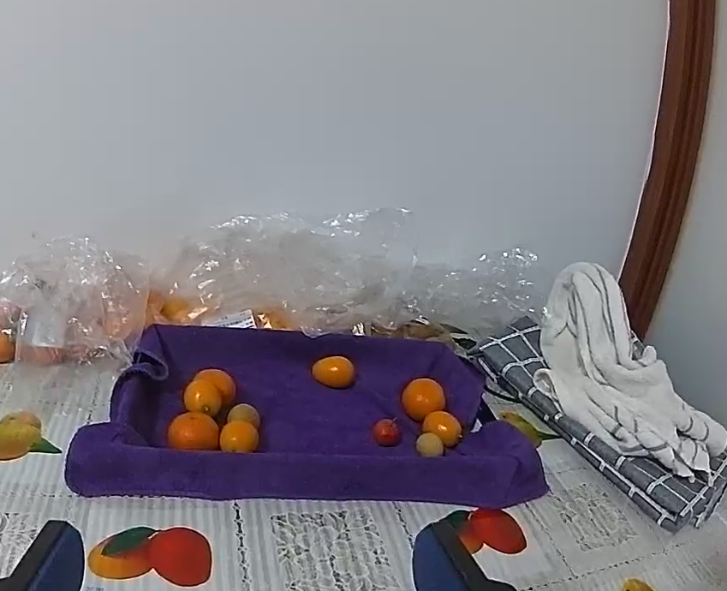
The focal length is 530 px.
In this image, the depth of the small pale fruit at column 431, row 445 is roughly 43.7 centimetres.
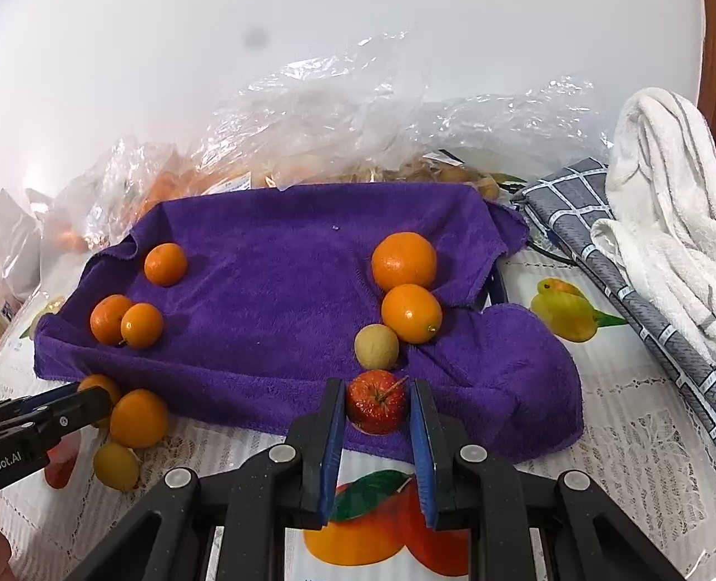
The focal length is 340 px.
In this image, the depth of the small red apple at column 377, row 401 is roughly 10.8 centimetres.
